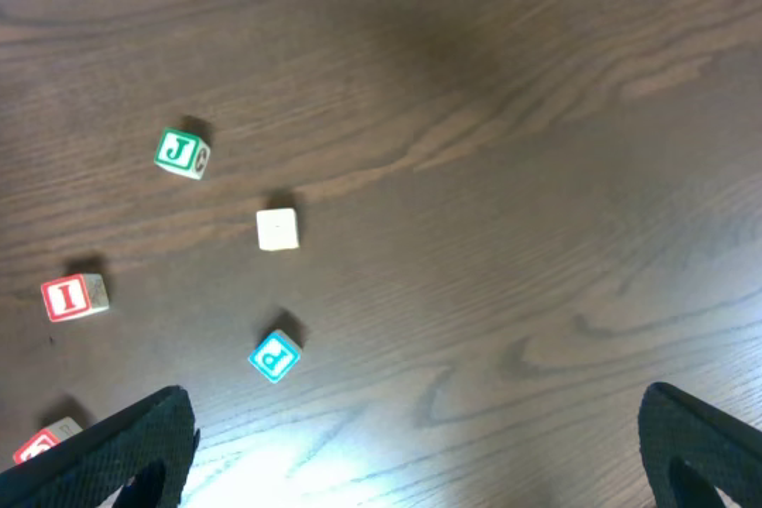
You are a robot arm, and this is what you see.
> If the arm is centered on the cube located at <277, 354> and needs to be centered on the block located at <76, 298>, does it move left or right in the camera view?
left
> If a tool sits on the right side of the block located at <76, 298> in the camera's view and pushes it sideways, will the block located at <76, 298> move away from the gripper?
yes
